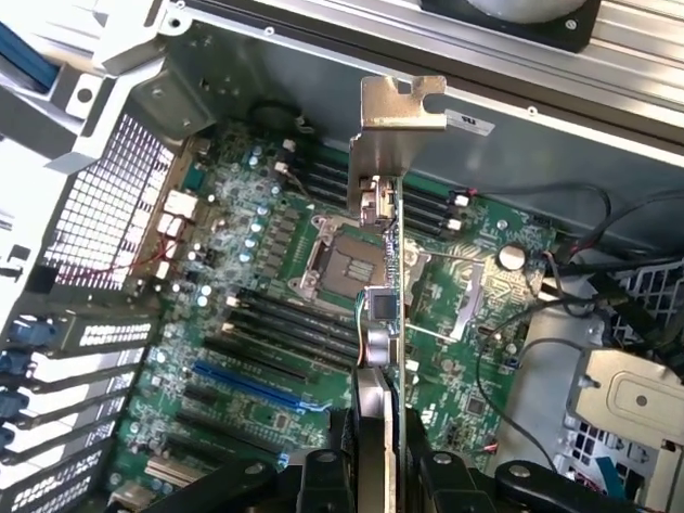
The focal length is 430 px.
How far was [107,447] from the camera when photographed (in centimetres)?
33.4

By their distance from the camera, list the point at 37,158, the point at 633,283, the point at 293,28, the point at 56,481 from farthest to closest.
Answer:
the point at 37,158 → the point at 633,283 → the point at 56,481 → the point at 293,28

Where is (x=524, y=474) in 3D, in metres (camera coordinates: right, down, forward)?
(0.039, 0.047, 0.090)

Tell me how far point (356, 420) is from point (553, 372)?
284 millimetres

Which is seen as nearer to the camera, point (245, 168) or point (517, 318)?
point (517, 318)

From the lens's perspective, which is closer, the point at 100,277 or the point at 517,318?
the point at 100,277

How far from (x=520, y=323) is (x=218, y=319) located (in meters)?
0.245

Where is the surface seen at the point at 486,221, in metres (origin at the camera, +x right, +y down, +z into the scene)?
(0.119, -0.029, 0.353)

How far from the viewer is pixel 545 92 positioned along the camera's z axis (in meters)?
0.210

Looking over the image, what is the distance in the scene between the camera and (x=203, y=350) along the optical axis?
1.138 feet

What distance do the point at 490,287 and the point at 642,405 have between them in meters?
0.128

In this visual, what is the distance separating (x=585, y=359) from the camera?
0.849ft

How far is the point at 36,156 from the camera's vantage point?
0.388 m

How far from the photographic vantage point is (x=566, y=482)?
88 mm

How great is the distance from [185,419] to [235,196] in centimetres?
18.4

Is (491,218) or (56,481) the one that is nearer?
(56,481)

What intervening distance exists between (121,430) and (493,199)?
357 millimetres

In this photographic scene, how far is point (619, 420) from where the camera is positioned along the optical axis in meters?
0.250

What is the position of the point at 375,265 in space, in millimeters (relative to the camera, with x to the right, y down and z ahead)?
(27, 7, 350)

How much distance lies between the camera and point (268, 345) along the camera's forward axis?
0.344 metres

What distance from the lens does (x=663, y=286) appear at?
0.971ft

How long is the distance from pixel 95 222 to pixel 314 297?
0.165 m

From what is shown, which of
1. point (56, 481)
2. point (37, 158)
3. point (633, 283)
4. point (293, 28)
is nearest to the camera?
point (293, 28)
